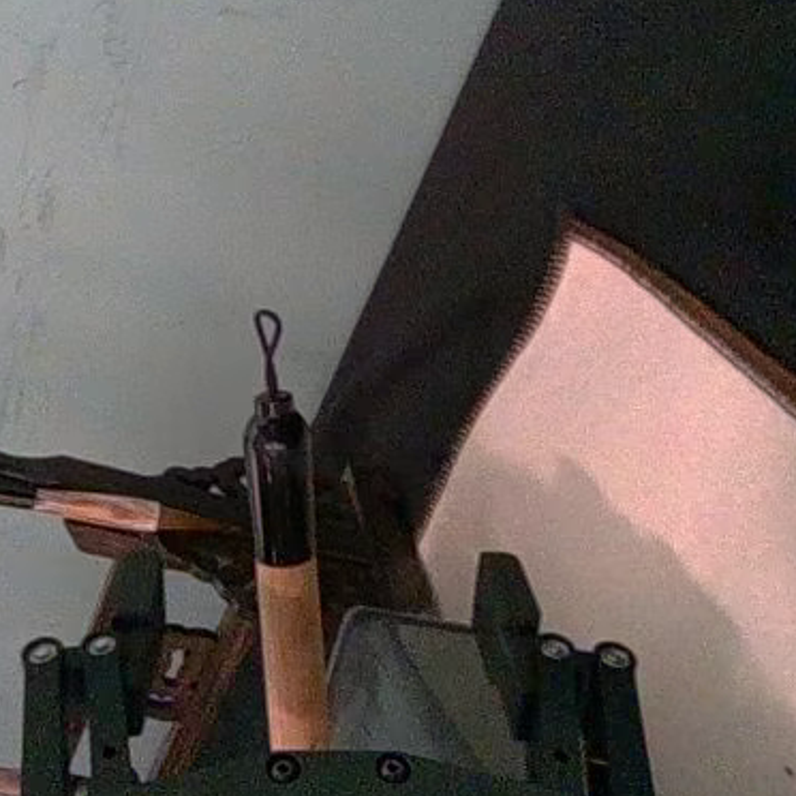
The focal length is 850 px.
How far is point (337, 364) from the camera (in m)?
0.454
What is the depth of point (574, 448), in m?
0.239
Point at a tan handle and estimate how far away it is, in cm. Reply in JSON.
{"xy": [289, 589], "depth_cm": 17.6}
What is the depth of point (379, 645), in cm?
22.1
